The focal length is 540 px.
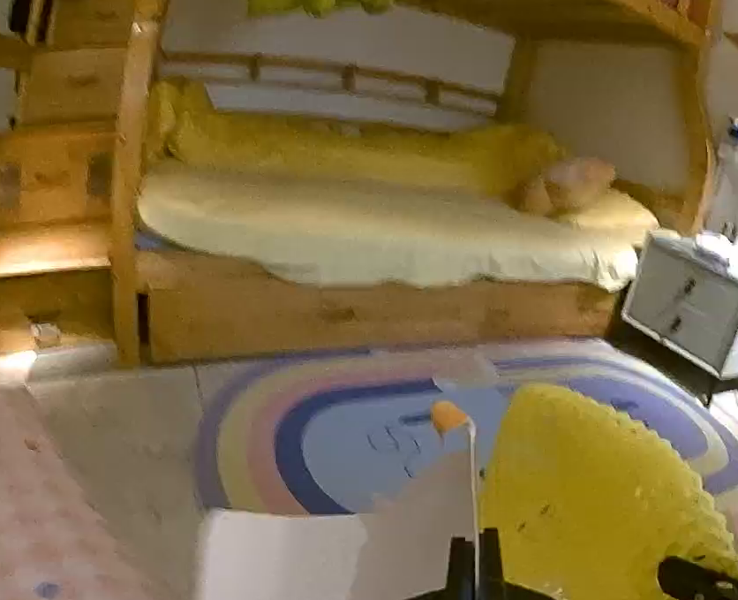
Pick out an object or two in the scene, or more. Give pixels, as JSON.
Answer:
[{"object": "yellow foam net", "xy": [588, 517]}, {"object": "pale plastic bag", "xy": [288, 588]}]

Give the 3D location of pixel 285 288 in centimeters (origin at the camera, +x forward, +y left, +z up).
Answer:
(128.0, 19.7, 3.1)

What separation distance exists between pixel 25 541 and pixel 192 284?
1011mm

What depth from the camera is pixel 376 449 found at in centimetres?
102.3

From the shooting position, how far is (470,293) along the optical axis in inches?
58.52

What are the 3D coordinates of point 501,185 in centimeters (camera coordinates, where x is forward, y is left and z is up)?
(244.3, -59.0, 54.7)

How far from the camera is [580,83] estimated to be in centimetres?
240.0

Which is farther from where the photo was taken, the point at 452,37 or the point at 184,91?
the point at 452,37

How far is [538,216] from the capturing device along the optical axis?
6.432ft

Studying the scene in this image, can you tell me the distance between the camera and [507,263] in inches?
58.77

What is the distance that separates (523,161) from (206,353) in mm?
1854

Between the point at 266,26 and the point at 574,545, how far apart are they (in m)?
2.590

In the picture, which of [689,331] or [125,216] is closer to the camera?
[125,216]

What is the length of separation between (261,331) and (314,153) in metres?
1.127

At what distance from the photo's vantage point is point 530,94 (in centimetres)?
273.6

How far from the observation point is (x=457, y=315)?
149.5 cm

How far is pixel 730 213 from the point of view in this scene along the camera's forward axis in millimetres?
1664

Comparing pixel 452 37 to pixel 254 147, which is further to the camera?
pixel 452 37
